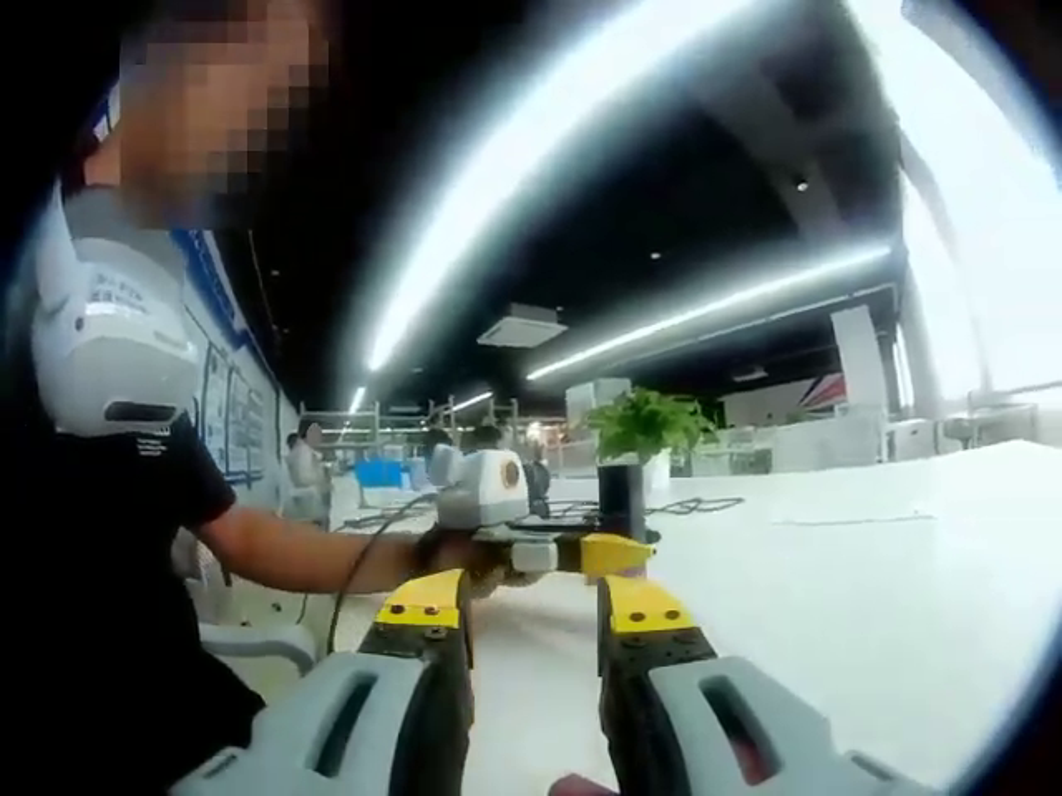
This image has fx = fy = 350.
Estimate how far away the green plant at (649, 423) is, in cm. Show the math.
Physical size ≈ 19.2 cm
Edge pixels: (638, 389), (659, 452)
Size in the image = √((659 - 638)² + (452 - 389)²) = 66 px
Depth = focal length × physical size / size in the image = 350 × 19.2 / 66 = 101.8 cm
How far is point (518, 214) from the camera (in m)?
2.499
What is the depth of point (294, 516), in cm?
230.6
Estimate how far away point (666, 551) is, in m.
0.437
